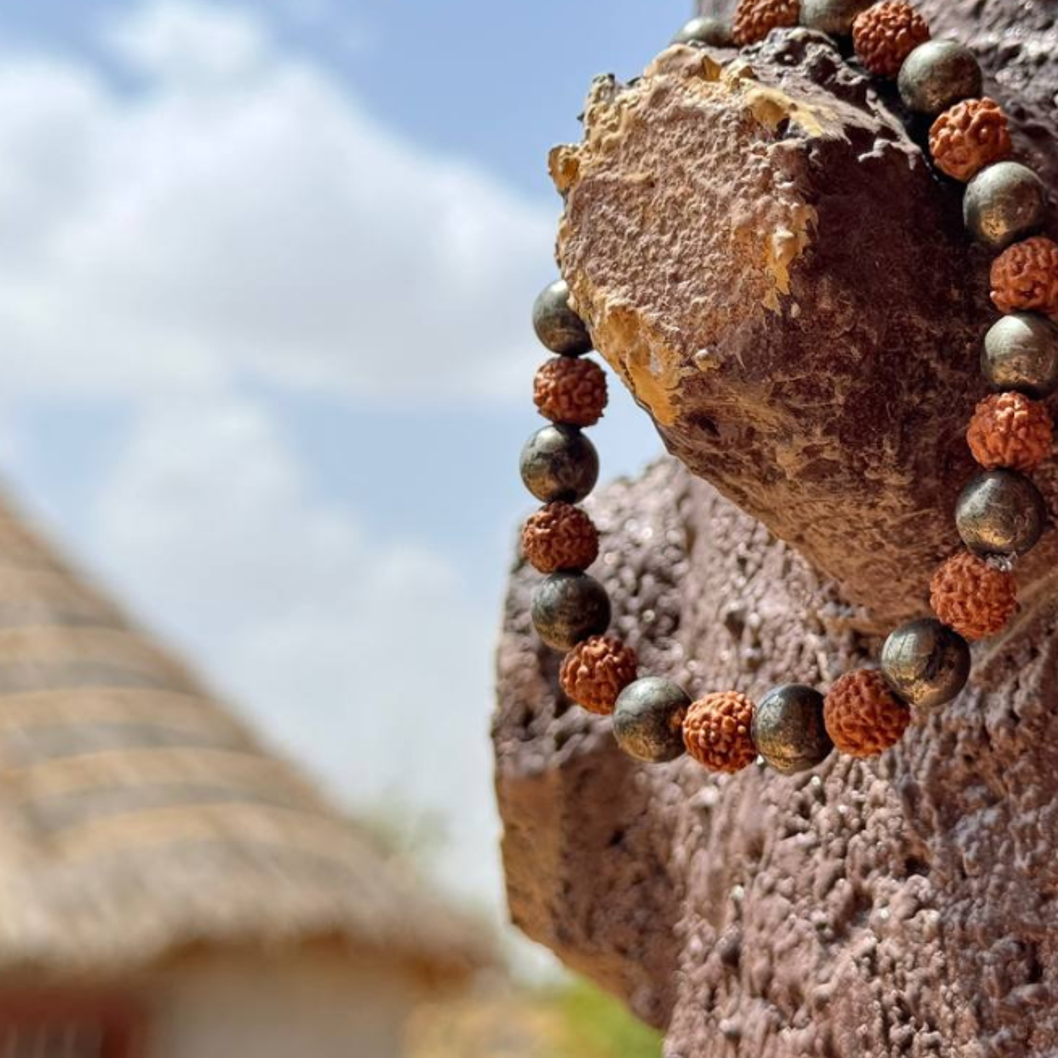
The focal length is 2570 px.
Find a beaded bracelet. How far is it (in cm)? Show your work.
Location: (994, 437)
Edge pixels: (702, 761), (974, 62)
Size in pixels = sqrt((974 - 702)^2 + (761 - 62)^2) = 750 px
Actual size: about 7.0 cm
Distance from the camera = focal length * actual size / size in pixels = 2570 * 7.0 / 750 = 24.0 cm
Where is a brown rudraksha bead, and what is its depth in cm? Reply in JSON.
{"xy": [864, 714], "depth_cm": 23.8}
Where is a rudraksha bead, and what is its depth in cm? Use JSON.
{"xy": [720, 732], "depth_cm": 24.8}
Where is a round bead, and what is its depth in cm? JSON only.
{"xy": [1000, 513], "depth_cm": 22.5}
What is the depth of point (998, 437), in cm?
22.5
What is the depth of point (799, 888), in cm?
26.9
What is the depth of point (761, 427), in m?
0.231
